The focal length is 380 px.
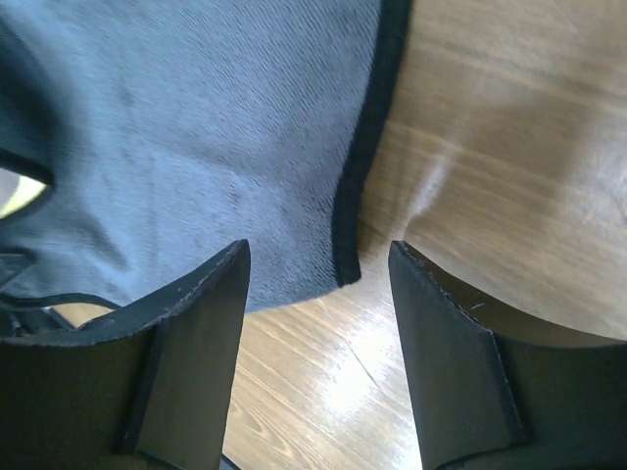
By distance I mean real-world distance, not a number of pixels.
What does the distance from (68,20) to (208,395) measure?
0.23 meters

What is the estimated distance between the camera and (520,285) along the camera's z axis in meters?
0.15

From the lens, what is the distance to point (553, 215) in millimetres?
142

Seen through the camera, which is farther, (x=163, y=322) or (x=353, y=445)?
(x=353, y=445)

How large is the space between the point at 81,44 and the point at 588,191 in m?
0.27

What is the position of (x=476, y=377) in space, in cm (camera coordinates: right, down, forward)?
(3.2, 3.0, 7.4)

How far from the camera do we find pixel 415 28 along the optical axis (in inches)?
5.86

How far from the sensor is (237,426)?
10.93 inches

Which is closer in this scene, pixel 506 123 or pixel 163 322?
pixel 163 322

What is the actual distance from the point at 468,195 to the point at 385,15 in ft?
0.25

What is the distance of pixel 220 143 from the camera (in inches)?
7.89

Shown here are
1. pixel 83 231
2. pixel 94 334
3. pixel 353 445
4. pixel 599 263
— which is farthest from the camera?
pixel 83 231

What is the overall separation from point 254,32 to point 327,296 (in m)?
0.13

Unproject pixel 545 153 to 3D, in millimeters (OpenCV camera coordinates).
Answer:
(84, -26, 138)

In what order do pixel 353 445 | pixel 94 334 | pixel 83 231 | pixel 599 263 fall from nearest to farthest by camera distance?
pixel 94 334 < pixel 599 263 < pixel 353 445 < pixel 83 231

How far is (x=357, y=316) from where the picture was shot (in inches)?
7.84

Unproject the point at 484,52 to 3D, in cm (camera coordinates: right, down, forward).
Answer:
(6.2, -6.3, 14.0)

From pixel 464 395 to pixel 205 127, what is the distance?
0.17m

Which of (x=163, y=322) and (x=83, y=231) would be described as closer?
(x=163, y=322)

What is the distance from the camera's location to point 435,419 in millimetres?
101

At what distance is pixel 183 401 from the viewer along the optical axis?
89 millimetres

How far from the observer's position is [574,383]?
0.05 meters
